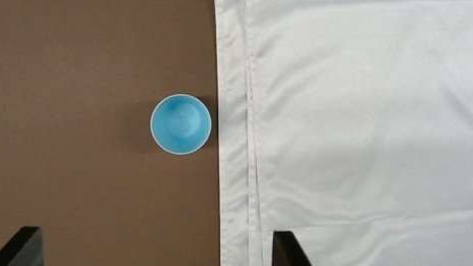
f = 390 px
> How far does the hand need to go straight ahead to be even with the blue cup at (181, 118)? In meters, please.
That'd be 0.398 meters.
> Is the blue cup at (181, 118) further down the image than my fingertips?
No.
